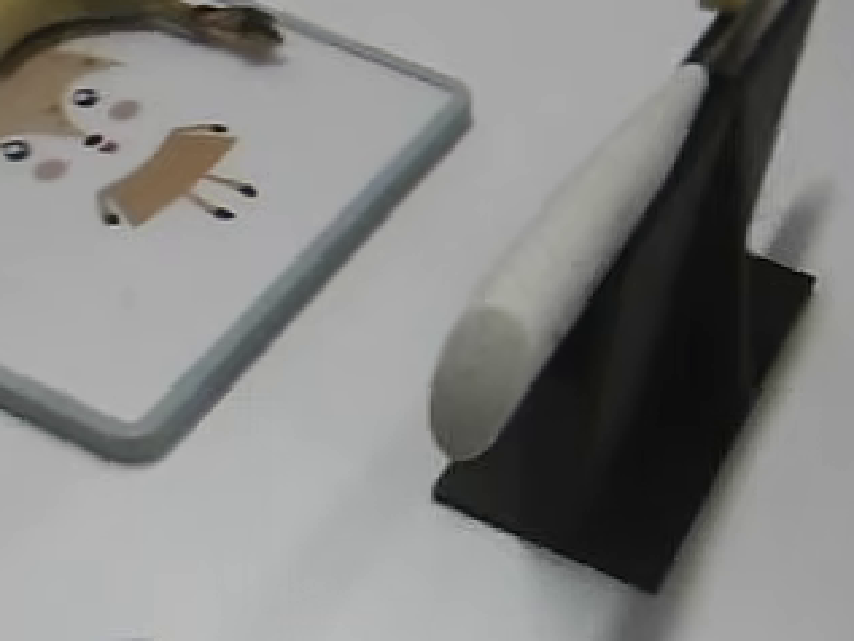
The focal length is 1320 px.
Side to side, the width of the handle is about 1.9 centimeters.
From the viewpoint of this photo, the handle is 26.6 centimeters away.
